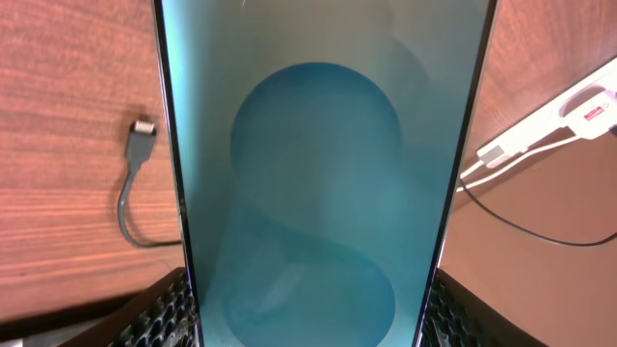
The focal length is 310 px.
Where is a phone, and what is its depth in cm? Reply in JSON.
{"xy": [320, 88], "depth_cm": 6.8}
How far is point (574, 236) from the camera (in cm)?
65.5
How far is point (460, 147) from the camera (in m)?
0.07
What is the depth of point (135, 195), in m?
0.20
